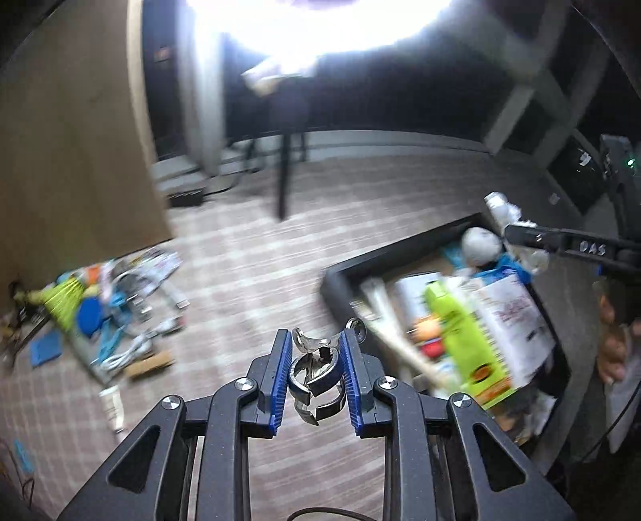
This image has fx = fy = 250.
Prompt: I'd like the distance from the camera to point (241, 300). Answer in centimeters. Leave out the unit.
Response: 25.0

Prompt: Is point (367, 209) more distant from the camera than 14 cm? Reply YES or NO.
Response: YES

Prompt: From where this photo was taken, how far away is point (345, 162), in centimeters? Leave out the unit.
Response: 40.2

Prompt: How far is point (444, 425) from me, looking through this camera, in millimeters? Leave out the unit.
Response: 61

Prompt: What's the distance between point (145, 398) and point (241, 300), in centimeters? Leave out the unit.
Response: 15.3

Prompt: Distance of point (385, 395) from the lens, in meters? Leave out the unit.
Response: 0.073

